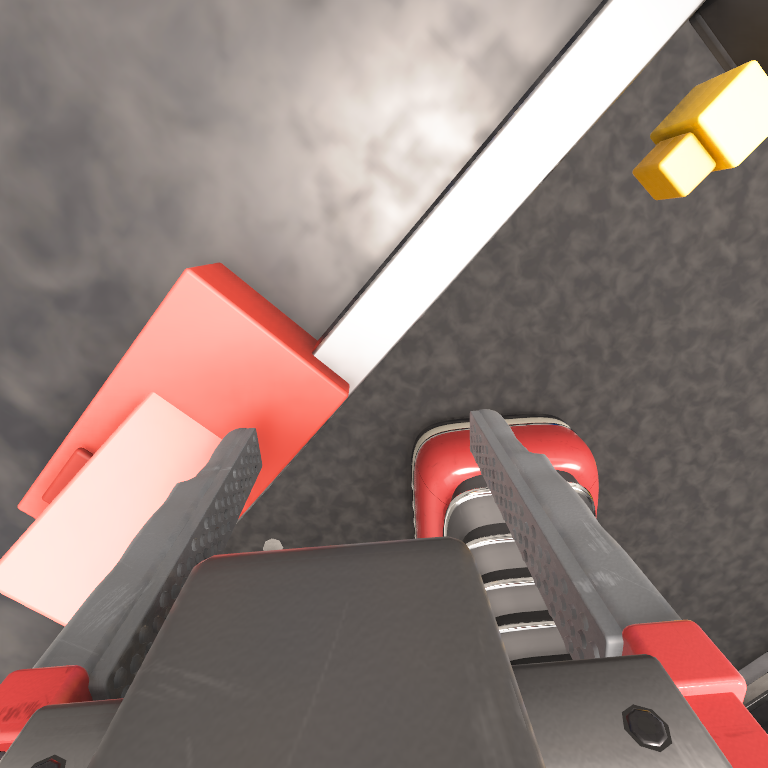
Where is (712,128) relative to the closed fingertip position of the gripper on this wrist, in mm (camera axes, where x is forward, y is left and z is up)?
(7, -140, 124)

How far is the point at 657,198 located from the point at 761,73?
52mm

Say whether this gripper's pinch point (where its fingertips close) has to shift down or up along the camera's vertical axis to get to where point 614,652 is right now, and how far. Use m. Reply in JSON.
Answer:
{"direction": "down", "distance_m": 0.023}

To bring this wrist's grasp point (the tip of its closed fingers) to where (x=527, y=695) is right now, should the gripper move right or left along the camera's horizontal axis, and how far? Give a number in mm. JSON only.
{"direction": "right", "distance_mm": 25}

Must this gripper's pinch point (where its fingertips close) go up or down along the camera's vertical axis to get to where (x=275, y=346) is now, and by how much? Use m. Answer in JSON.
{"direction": "up", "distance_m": 0.038}

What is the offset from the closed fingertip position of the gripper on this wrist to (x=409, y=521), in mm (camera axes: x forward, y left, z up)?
(1156, -85, -400)

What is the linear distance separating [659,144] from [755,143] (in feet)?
0.115

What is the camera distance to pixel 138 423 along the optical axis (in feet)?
0.660

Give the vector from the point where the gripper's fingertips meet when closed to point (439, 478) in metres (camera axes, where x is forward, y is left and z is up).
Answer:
(0.849, -0.138, -0.201)

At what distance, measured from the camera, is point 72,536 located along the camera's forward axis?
0.188 m

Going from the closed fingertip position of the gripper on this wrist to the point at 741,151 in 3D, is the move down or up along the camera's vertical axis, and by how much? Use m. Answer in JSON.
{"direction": "up", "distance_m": 0.117}

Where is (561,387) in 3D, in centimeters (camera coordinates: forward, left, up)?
(119.5, -49.1, -1.0)

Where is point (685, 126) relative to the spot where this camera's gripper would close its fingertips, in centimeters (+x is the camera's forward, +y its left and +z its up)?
(1.5, -13.4, 12.9)

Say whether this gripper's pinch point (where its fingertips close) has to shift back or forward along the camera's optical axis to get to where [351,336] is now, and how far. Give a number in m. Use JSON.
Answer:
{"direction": "forward", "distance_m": 0.047}

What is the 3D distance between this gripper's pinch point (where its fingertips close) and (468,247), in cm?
10.3

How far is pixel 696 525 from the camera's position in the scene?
53.62 inches

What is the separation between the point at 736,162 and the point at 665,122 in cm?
3.8

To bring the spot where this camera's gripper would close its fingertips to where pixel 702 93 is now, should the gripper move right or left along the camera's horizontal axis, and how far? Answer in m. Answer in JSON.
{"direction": "right", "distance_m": 0.144}

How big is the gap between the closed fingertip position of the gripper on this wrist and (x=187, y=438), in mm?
97

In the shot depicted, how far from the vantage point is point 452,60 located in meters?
0.203
